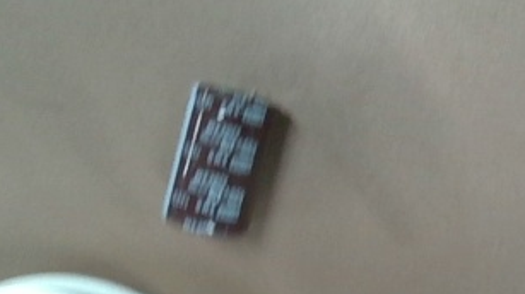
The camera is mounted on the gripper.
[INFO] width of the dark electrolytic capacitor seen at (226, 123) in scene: 2.6 cm
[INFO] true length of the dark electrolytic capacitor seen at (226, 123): 4.9 cm
